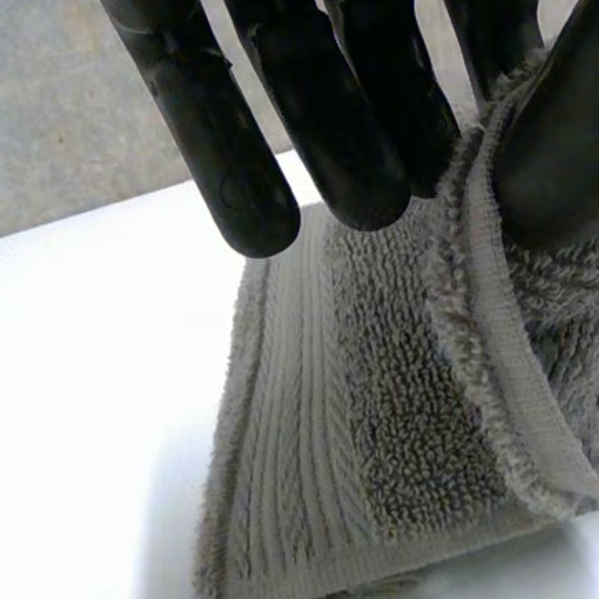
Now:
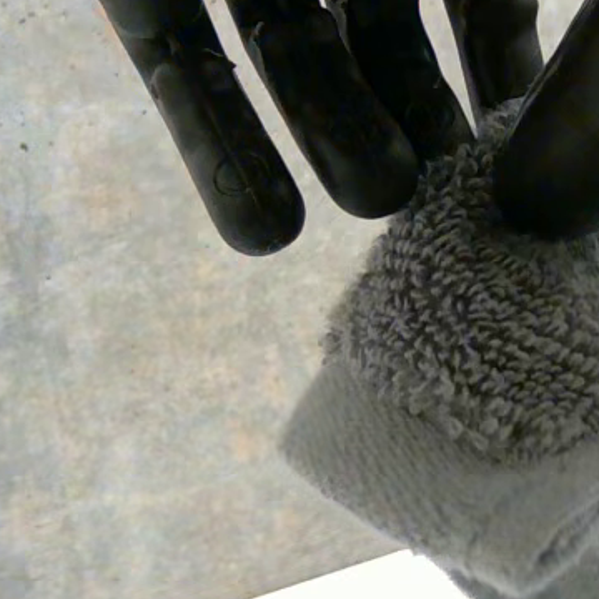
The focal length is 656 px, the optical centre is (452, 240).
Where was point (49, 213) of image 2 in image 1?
out of view
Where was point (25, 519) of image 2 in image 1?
out of view
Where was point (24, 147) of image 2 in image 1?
out of view
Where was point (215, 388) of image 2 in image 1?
out of view
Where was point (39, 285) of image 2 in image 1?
out of view
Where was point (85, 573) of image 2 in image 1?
out of view
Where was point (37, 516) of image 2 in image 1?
out of view
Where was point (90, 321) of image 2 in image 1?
out of view
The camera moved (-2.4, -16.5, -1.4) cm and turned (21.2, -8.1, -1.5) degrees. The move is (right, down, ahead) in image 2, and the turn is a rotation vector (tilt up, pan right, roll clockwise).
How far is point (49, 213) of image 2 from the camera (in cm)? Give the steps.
In image 1: out of view, so can't triangulate
Depth by eye ≈ 60.2 cm
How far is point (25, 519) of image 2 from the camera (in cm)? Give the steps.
In image 1: out of view, so can't triangulate
Depth by eye ≈ 59.0 cm
